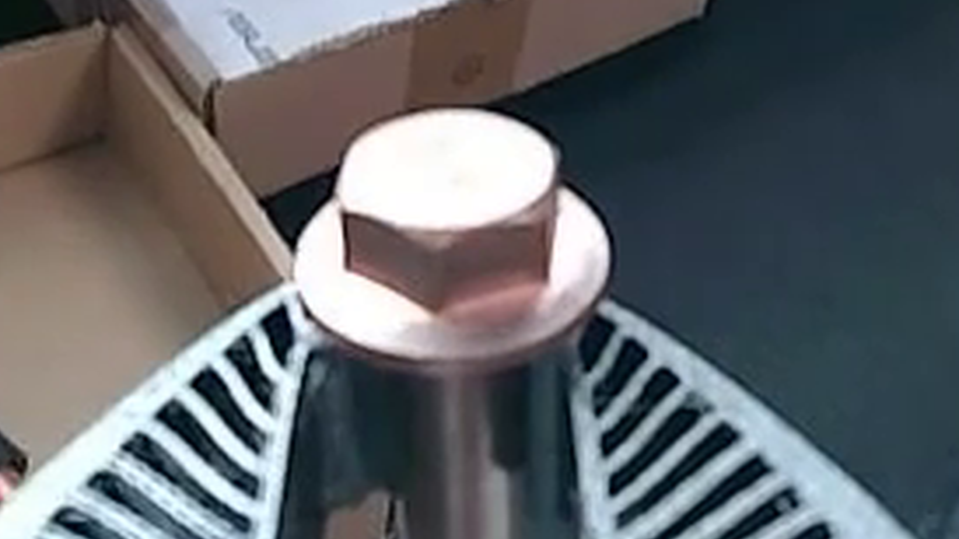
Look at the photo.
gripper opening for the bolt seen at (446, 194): 1.6 cm
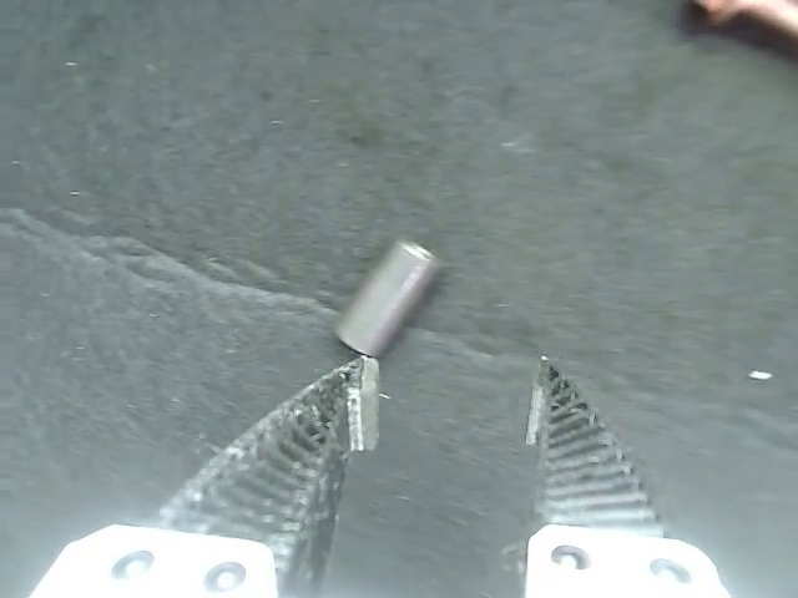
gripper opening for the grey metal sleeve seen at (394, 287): 1.9 cm
